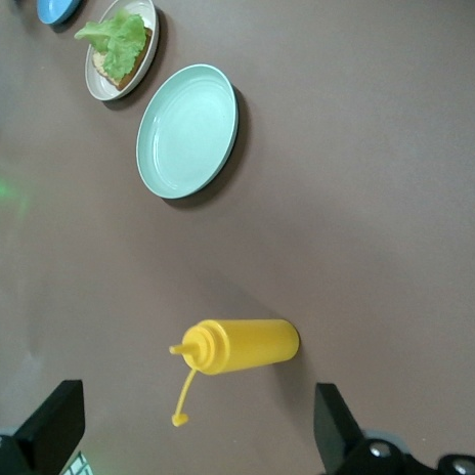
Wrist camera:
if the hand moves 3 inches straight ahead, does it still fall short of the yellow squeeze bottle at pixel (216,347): Yes.
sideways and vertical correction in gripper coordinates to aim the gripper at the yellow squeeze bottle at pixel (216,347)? 0.1 inches to the right, then 1.8 inches down.
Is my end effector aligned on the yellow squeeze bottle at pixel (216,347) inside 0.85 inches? No.
